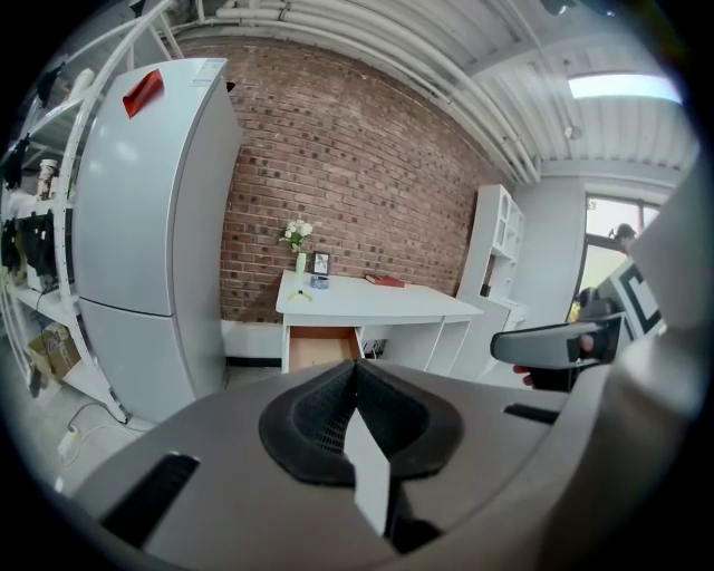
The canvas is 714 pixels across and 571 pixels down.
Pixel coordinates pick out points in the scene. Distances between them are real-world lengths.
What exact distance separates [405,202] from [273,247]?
103.3 centimetres

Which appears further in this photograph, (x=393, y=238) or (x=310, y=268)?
(x=393, y=238)

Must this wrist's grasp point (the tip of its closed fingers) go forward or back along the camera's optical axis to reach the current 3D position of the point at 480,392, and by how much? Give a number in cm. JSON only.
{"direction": "back", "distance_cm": 5.2}

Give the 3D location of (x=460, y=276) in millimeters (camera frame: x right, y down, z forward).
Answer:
(1212, -85, 1780)

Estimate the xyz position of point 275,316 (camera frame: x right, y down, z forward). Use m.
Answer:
(-0.551, 0.224, 1.071)

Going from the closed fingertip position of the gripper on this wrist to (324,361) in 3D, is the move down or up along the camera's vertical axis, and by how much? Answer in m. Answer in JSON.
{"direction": "down", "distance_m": 0.272}

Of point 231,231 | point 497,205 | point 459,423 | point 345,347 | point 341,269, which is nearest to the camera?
point 459,423

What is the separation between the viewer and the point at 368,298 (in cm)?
79.4

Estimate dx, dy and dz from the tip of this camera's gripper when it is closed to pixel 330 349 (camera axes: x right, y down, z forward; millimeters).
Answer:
(-119, 239, 598)

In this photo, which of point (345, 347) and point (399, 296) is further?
point (399, 296)

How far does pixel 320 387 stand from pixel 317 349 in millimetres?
677

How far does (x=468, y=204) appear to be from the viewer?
1.571 m

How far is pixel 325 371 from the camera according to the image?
0.296 feet

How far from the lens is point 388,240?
127.0 cm

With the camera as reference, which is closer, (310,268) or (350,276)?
(310,268)

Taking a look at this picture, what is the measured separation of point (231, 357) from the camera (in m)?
0.964

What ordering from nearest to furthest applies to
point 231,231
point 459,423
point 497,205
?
point 459,423 → point 231,231 → point 497,205

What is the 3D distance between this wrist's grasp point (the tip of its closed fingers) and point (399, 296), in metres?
0.886

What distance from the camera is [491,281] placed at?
1.939m

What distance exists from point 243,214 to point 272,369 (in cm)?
106.6

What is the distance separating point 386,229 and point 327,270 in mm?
552

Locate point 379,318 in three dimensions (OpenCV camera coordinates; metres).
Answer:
(0.093, 0.137, 0.644)

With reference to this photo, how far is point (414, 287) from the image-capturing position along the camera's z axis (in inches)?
53.58

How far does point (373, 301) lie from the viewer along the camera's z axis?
0.767 m

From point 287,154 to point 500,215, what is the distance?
198.9 cm

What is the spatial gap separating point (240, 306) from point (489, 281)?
9.125 feet

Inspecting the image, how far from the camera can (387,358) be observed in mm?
1333
